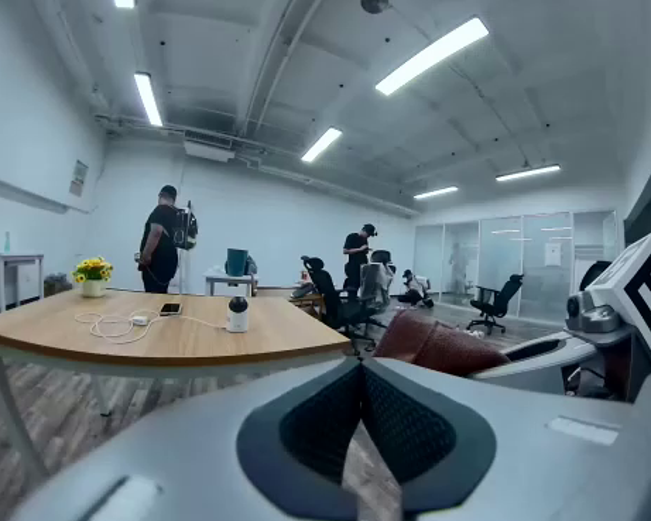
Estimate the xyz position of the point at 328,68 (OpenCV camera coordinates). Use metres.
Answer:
(-0.053, -2.700, 2.397)

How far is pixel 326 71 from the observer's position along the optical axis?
2457 mm

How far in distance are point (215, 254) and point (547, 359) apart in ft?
15.388

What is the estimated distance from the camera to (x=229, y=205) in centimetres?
425.8

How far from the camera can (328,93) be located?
2.928 m

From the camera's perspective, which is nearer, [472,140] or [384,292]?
[384,292]

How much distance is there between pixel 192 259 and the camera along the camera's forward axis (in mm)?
3954

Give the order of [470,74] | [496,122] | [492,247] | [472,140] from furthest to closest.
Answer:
[492,247] > [472,140] > [496,122] > [470,74]

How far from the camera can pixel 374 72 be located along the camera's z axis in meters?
2.351

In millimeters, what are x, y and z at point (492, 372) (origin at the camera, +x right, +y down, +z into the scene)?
(115, 82, 114)

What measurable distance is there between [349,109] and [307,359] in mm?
3999

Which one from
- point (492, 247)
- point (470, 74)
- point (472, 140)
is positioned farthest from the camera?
point (492, 247)

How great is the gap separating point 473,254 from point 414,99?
391.4 centimetres

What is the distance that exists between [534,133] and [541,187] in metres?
1.427

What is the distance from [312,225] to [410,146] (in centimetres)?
291.0

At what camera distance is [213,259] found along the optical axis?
4.130 m

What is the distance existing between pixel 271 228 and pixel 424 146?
3840 millimetres

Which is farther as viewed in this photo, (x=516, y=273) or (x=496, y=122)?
(x=516, y=273)

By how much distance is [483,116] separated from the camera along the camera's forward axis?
269.7 cm

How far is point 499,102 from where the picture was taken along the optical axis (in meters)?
2.226

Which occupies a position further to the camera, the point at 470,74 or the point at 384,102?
the point at 384,102

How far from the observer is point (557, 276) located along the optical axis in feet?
9.428

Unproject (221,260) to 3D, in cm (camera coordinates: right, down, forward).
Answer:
(-211.3, 0.6, 419.3)
